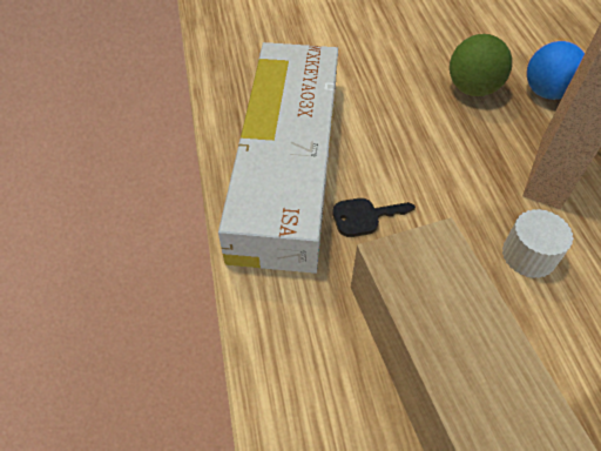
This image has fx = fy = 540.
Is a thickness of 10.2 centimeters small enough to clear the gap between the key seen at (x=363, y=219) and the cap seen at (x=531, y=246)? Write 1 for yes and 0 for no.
0

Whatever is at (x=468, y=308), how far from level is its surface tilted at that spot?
approximately 0 degrees

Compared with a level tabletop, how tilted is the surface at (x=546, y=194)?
approximately 90 degrees

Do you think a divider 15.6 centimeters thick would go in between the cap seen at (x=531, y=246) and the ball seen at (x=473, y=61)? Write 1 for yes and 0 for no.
0

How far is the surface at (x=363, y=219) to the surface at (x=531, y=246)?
approximately 9.5 centimeters

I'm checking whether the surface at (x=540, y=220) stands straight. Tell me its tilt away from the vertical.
approximately 90 degrees

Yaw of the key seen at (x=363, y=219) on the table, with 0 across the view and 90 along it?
approximately 12 degrees

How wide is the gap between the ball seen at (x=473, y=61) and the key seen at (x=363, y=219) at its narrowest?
approximately 10.5 centimeters

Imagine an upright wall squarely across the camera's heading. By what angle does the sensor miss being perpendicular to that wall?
approximately 36 degrees

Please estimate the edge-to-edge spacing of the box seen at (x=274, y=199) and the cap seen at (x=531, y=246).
approximately 10.7 centimeters

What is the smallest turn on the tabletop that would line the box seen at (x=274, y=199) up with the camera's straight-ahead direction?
approximately 6 degrees

